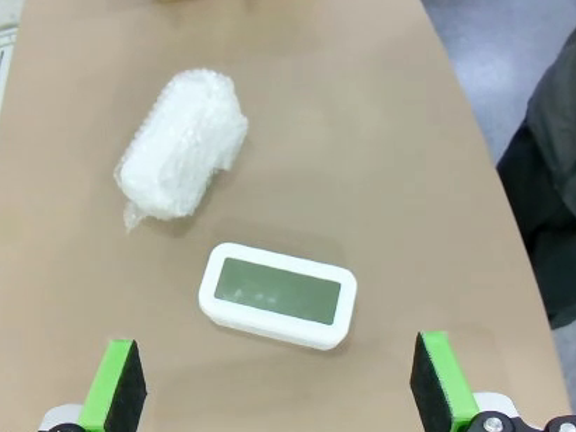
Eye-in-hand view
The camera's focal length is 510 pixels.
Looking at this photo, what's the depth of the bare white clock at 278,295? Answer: ~0.445 metres.
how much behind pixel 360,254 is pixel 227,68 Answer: ~0.109 metres.
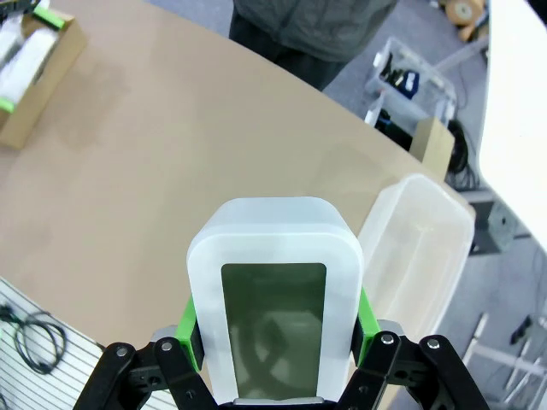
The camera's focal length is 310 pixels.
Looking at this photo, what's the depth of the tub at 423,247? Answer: ~0.604 metres.
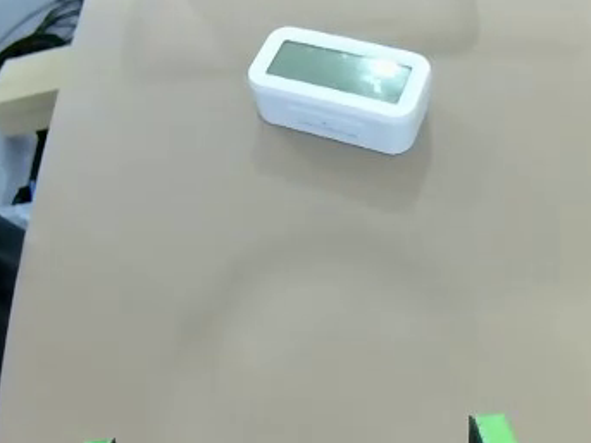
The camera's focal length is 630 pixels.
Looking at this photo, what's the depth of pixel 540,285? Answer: ~0.423 metres.
